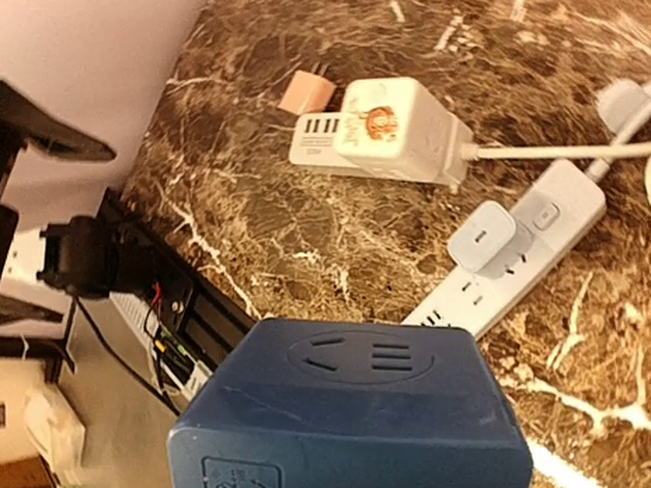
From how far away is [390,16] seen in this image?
425 mm

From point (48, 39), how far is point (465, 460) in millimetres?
710

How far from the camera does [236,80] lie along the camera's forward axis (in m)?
0.552

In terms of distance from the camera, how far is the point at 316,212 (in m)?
0.440

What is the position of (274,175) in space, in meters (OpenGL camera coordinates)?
(-0.052, 0.069, -0.482)

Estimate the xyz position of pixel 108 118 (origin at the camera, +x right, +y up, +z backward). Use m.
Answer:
(-0.330, 0.194, -0.669)

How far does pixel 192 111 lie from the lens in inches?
23.58

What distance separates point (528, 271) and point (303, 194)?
0.231m

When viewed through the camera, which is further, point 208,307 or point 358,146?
point 208,307

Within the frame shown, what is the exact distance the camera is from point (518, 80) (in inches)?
13.33

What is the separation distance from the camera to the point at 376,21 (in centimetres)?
43.4

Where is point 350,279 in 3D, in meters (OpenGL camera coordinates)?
(0.021, -0.030, -0.405)

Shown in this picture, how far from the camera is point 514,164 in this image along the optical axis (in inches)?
13.07

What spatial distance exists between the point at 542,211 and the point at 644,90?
0.110 meters

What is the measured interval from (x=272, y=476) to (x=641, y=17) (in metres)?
0.384

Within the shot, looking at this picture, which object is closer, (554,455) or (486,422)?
(486,422)

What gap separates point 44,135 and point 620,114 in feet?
1.110

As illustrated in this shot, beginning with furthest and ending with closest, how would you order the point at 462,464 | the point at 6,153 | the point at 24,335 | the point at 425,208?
the point at 24,335
the point at 425,208
the point at 6,153
the point at 462,464

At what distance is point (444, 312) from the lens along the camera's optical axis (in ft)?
1.050

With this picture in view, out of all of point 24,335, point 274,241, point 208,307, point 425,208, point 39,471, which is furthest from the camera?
point 39,471

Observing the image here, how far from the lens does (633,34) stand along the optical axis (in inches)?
11.17

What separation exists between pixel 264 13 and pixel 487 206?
1.363ft

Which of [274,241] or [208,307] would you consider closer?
[274,241]
